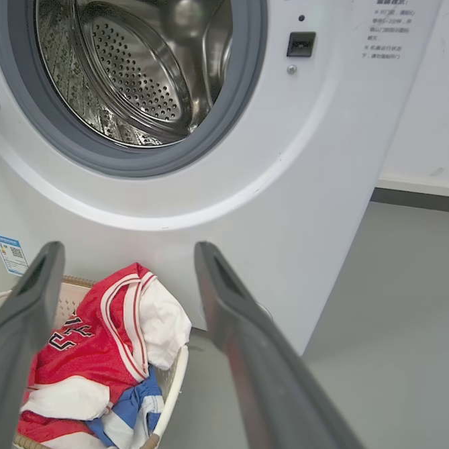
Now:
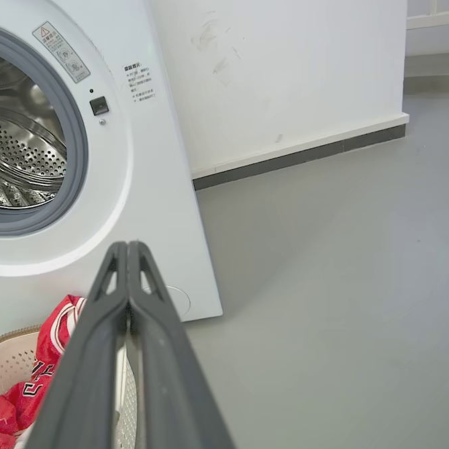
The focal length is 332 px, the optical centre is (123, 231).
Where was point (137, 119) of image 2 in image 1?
[351, 82]
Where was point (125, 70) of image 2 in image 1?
[378, 2]
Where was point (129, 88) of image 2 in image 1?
[366, 33]
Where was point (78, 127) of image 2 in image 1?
[253, 65]
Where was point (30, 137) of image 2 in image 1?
[151, 62]
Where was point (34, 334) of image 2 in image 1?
[82, 288]
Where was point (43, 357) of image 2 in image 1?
[84, 315]
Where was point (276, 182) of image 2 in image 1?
[407, 221]
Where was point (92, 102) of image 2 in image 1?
[293, 35]
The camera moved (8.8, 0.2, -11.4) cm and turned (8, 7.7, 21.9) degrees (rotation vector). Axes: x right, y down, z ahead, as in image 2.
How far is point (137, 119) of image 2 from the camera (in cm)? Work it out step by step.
Match in image 1: (351, 82)
Lens distortion: small
With the camera's turn undone = (351, 82) rotated by (-8, -7.7, -21.9) degrees = (227, 85)
Disparity in x = 227 − 137 = 90 px
Pixels from centre = 227 − 123 = 104 px
Depth = (focal length × move right − pixels from centre × move ahead) ÷ disparity = (332 × 8.8 − 104 × (-11.4)) ÷ 90 = (2921.6 − (-1185.6)) ÷ 90 = 4107.2 ÷ 90 = 45.6 cm
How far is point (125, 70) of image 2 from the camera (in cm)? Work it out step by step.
Match in image 1: (378, 2)
Lens distortion: too large to triangulate
Estimated depth ≈ 41.7 cm
